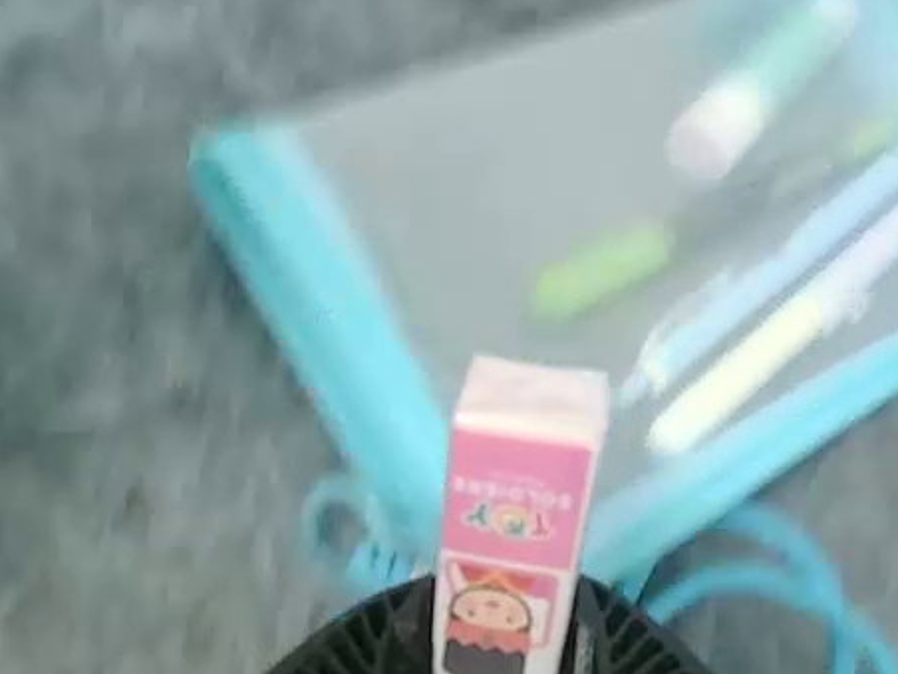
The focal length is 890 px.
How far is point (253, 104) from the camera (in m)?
0.22
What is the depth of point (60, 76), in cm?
20.5
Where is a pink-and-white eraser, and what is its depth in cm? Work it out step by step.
Position in the image: (519, 492)
Opposite edges: (438, 567), (573, 590)
Size in pixels = √((573 − 438)² + (590 − 567)²) = 137 px
Actual size ≈ 1.7 cm
Depth = focal length × actual size ÷ size in pixels = 890 × 1.7 ÷ 137 = 11.0 cm
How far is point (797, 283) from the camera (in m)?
0.25
